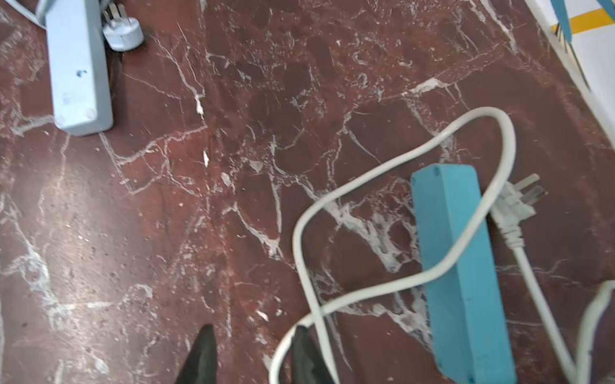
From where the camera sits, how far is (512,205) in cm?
32.7

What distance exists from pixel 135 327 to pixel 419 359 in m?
0.246

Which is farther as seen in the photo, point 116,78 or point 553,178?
point 553,178

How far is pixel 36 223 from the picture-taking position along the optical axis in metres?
0.261

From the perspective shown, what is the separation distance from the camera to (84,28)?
0.260 m

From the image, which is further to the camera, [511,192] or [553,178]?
[553,178]

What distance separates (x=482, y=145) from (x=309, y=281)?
225 millimetres

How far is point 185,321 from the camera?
277 millimetres

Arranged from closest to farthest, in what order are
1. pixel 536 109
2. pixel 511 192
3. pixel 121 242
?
1. pixel 121 242
2. pixel 511 192
3. pixel 536 109

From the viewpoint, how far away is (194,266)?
0.285 m

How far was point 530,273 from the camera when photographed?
0.325 m

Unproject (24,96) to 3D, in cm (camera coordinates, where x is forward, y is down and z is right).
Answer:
(27.5, -8.9, -28.6)

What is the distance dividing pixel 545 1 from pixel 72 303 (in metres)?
0.604

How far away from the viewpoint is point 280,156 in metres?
0.319

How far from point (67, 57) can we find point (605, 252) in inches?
21.21

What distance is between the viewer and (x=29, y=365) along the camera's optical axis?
0.245 metres

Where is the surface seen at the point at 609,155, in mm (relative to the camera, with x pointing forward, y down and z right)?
(391, -39, 304)

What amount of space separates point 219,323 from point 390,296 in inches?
6.08

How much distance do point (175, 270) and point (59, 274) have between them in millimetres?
101

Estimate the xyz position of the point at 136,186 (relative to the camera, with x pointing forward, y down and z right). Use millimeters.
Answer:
(285, -5, -164)

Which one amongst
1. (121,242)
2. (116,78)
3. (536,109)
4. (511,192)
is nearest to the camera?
(121,242)

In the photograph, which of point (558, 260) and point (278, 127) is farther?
point (558, 260)

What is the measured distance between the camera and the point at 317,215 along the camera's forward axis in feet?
1.040
